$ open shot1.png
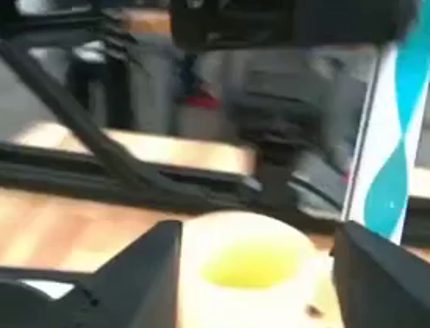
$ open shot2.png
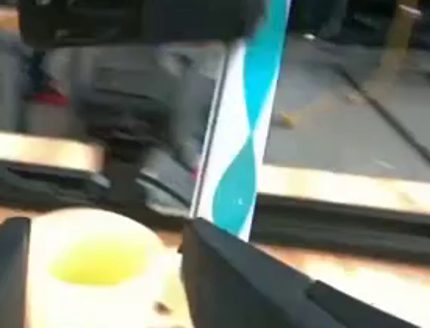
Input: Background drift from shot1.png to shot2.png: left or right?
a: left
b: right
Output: a
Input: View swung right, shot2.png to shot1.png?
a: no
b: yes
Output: a
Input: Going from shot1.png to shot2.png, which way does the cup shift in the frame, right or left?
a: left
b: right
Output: a
